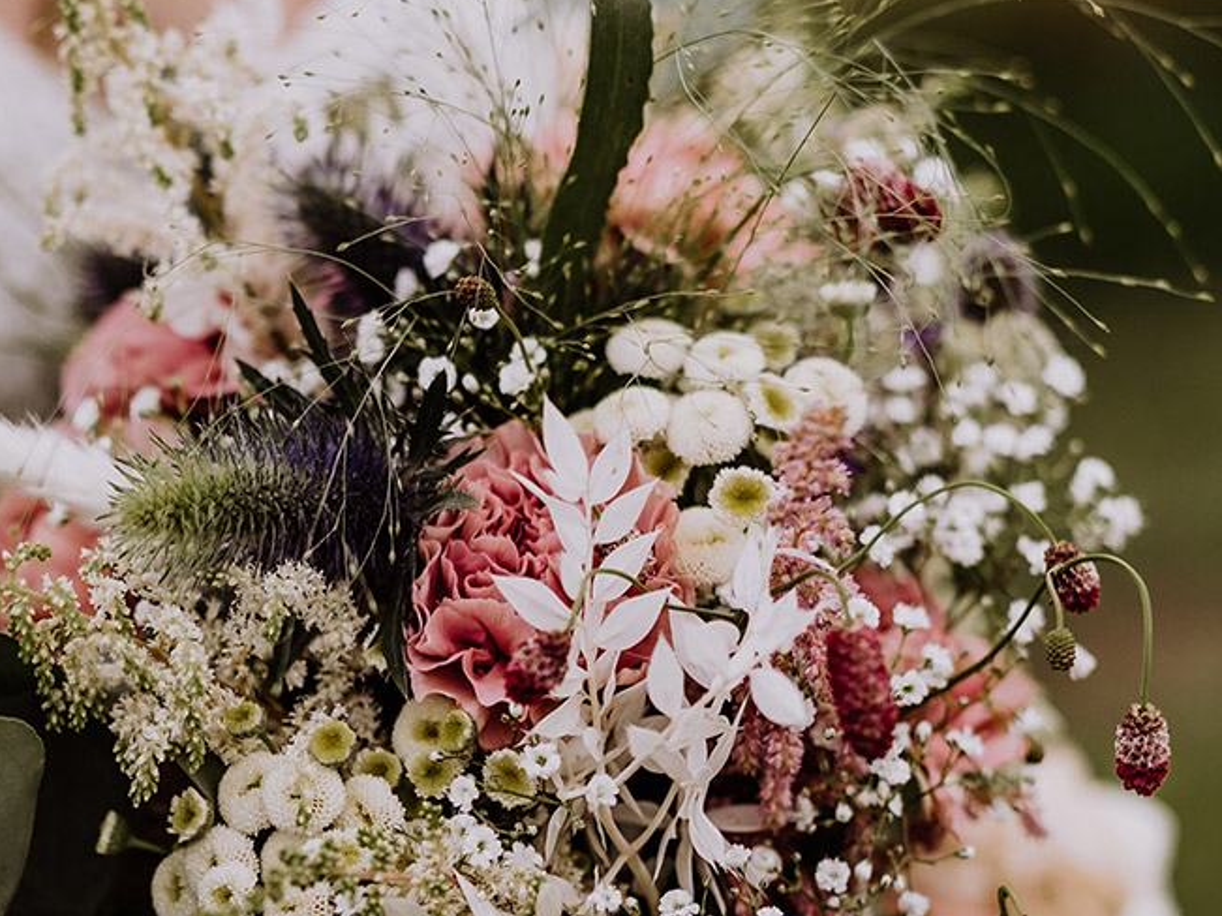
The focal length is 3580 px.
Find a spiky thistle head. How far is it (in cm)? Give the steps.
Position in the image: (280, 490)
Endpoints: (111, 507), (445, 475)
Size in the image = sqrt((445 - 111)**2 + (507 - 475)**2) = 336 px
Real size ~ 7.0 cm
Distance from the camera = focal length * real size / size in the image = 3580 * 7.0 / 336 = 74.6 cm
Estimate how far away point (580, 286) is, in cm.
78.2
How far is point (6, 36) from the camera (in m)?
0.937
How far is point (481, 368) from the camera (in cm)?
77.5
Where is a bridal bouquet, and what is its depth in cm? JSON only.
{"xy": [470, 864], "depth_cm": 72.2}
